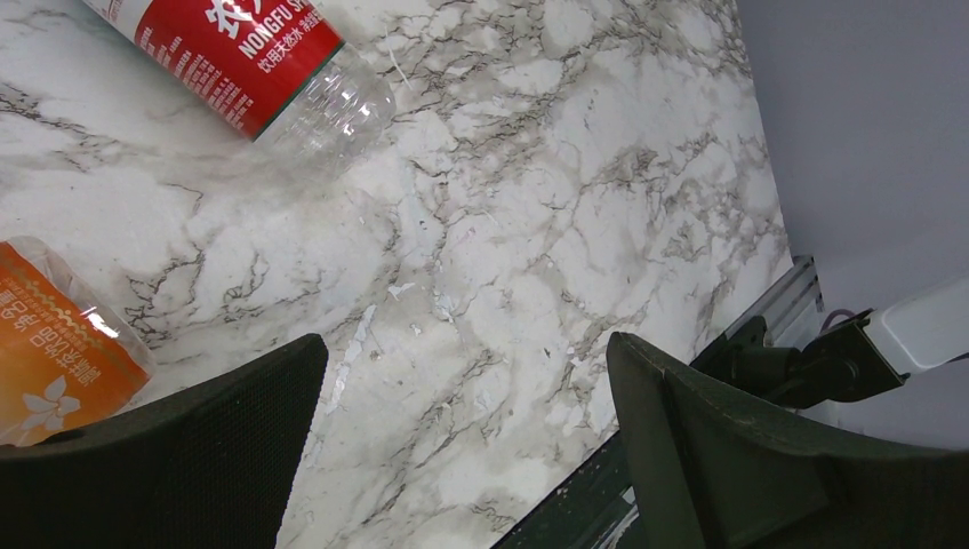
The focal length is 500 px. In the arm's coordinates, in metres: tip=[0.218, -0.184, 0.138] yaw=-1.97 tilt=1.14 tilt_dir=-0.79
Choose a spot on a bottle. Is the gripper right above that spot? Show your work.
Bottle: at (257, 54)
Spot straight below the gripper: (305, 343)
Gap right in the picture ≈ -0.045 m
Gap up in the picture ≈ 0.110 m
Picture right, in the arm's axes = (cos(yaw), sin(yaw)) = (cos(-1.97), sin(-1.97)) = (-0.389, -0.921)
Picture up, in the arm's axes = (-sin(yaw), cos(yaw)) = (0.921, -0.389)
Move = gap right × picture right + gap up × picture up = -0.045 × (-0.389, -0.921) + 0.110 × (0.921, -0.389) = (0.119, -0.001) m
Target = tip + move = (0.218, -0.184) + (0.119, -0.001) = (0.337, -0.185) m
Length of the move = √(0.119² + (-0.001)²) = 0.119 m
Lined up (within 0.02 m)? 0.119 ≥ 0.02, so no
